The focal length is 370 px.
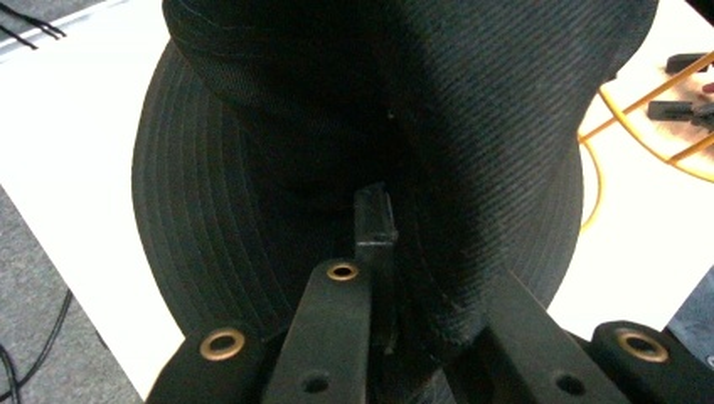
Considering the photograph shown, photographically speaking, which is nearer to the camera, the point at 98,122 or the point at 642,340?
the point at 642,340

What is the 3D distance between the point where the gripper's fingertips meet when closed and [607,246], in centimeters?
38.3

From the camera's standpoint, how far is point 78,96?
35.7 centimetres

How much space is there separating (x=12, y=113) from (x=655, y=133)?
2.294 ft

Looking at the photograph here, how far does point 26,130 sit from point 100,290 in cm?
17.3

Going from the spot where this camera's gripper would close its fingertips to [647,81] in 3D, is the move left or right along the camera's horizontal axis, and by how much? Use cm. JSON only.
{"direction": "right", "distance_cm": 36.3}

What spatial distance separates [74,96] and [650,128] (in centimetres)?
64.5

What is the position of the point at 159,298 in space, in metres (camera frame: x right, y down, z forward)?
(-0.169, 0.082, 0.310)

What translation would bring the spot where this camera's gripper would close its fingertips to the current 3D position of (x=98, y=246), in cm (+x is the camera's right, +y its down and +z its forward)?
(-23.5, 3.1, 20.2)

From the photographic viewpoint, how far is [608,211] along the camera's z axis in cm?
40.4

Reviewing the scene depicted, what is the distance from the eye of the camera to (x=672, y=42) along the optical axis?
1.595ft

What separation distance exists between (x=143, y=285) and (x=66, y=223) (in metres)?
0.091

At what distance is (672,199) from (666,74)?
17.5cm

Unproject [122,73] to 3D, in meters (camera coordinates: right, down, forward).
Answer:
(-0.241, -0.132, 0.371)

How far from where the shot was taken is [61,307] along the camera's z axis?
894 millimetres

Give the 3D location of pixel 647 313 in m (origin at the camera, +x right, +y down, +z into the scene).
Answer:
(0.301, 0.116, 0.376)

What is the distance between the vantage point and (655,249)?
1.306 ft

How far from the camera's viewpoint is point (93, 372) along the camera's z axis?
0.865 m

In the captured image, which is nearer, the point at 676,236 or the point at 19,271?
the point at 676,236

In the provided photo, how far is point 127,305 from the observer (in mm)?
305

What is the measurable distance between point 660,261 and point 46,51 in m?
0.683

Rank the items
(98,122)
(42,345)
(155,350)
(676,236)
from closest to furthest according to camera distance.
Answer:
1. (155,350)
2. (98,122)
3. (676,236)
4. (42,345)

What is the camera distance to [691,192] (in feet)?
1.398

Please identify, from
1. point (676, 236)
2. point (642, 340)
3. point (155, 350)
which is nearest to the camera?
point (642, 340)

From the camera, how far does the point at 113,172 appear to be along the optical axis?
13.24 inches

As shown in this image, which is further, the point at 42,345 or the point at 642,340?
the point at 42,345

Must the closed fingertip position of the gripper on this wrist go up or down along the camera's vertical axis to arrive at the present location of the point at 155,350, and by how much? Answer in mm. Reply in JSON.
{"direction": "down", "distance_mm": 115}
